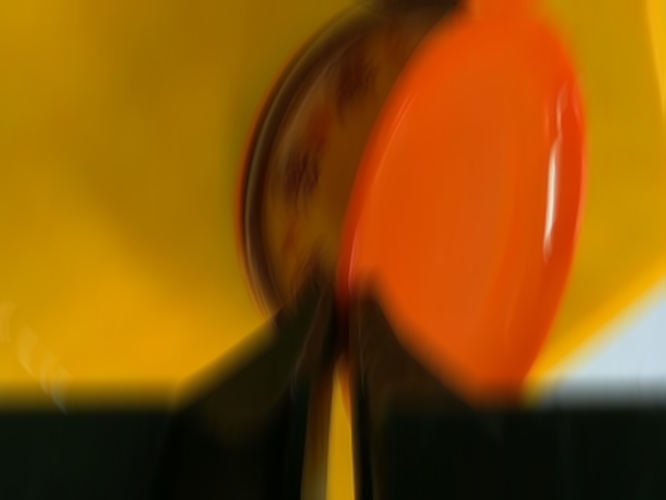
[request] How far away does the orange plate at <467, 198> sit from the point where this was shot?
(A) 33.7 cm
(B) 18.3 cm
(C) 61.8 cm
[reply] B
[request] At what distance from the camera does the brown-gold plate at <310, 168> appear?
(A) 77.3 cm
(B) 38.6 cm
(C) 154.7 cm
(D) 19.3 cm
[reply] D
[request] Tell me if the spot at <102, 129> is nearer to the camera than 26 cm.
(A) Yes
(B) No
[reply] A
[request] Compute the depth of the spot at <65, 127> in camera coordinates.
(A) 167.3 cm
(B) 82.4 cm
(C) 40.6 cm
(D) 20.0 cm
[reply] D
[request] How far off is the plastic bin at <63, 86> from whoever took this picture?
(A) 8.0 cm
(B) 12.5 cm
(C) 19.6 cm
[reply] C
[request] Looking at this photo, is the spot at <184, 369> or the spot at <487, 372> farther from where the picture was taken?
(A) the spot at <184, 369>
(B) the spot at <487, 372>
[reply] A
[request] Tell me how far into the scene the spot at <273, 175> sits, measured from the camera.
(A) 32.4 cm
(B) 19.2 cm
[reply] B
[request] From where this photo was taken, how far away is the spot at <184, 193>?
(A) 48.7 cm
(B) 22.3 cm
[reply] B
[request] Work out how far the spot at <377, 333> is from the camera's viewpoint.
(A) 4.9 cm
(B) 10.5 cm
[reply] B
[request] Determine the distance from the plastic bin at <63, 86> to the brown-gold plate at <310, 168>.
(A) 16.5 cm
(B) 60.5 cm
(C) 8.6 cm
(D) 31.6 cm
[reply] C
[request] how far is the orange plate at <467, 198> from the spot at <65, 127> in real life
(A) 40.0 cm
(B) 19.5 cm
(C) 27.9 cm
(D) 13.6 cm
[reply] D
